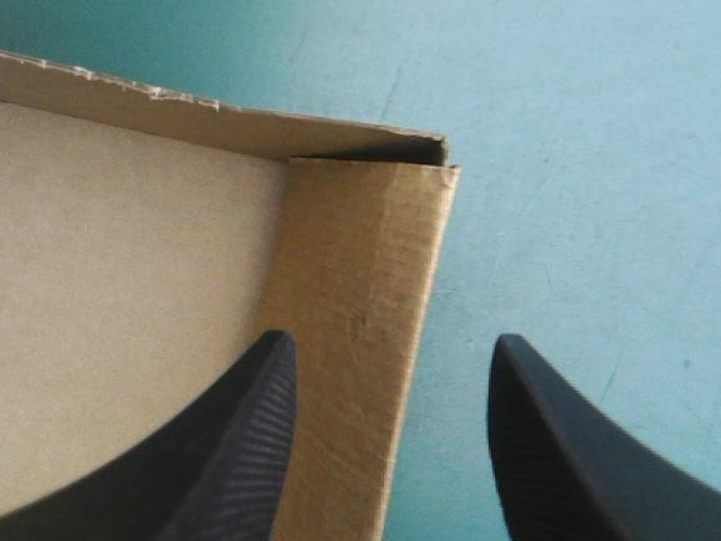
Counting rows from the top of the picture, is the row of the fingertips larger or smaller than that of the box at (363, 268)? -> Larger
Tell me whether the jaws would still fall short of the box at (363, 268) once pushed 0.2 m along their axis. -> No
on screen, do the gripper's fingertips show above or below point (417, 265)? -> Below
